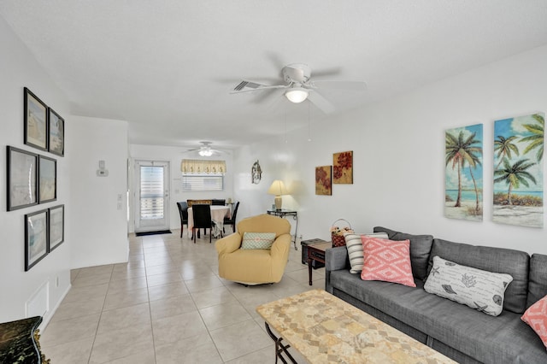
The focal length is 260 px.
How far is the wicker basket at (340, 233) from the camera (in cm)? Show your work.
Opposite edges: (341, 218), (341, 246)
True size ≈ 35.7 cm
Size in pixels = 246 − 218 = 28 px
Depth = focal length × true size ÷ size in pixels = 260 × 35.7 ÷ 28 = 331.5 cm
